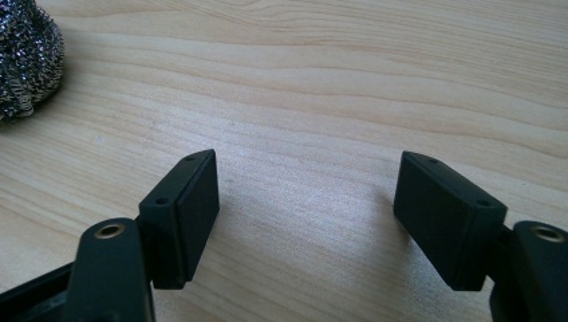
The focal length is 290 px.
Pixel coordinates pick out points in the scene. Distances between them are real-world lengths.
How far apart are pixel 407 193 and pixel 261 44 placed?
4.14 inches

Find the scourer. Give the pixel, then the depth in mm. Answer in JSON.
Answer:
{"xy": [26, 57], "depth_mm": 115}

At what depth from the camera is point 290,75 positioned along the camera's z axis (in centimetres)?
14.0

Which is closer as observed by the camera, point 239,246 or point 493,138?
point 239,246

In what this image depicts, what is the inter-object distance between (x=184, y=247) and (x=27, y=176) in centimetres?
9.0

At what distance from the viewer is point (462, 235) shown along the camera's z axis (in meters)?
0.065

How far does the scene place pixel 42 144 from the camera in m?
0.119

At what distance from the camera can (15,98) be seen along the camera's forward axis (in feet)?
0.377

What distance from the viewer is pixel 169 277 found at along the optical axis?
6.7cm

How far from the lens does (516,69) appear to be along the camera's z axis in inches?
5.73

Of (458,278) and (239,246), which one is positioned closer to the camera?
(458,278)

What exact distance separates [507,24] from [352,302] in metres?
0.173

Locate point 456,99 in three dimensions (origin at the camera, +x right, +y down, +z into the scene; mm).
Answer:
(80, -28, 135)

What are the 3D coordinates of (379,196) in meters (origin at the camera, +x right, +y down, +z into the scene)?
(0.037, 0.014, 0.111)

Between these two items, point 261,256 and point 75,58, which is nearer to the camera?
point 261,256

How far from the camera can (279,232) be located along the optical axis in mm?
103

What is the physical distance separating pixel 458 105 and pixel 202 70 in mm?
121

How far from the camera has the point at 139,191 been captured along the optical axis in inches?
4.32
